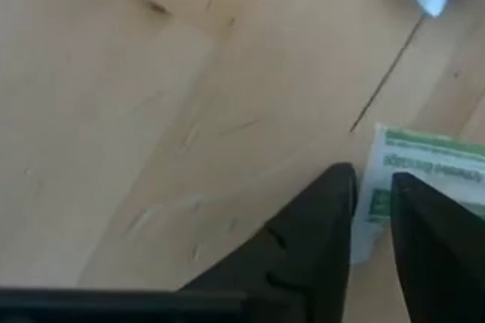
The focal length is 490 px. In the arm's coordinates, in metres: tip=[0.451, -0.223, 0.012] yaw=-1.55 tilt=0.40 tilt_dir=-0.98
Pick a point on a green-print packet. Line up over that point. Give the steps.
Green-print packet: at (475, 182)
Where the gripper would land: (361, 189)
Error right in the picture ~ 0.023 m
Error up in the picture ~ 0.003 m
Picture right, in the arm's axes = (cos(yaw), sin(yaw)) = (cos(-1.55), sin(-1.55)) = (0.021, -1.000)
Picture up, in the arm's axes = (-sin(yaw), cos(yaw)) = (1.000, 0.021)
Move = error right * picture right + error up * picture up = 0.023 * (0.021, -1.000) + 0.003 * (1.000, 0.021) = (0.003, -0.023) m
Target = tip + move = (0.451, -0.223) + (0.003, -0.023) = (0.454, -0.246) m
Distance to move = sqrt(0.003**2 + (-0.023)**2) = 0.023 m
Lined up to begin with (within 0.02 m)? 0.023 >= 0.02, so no
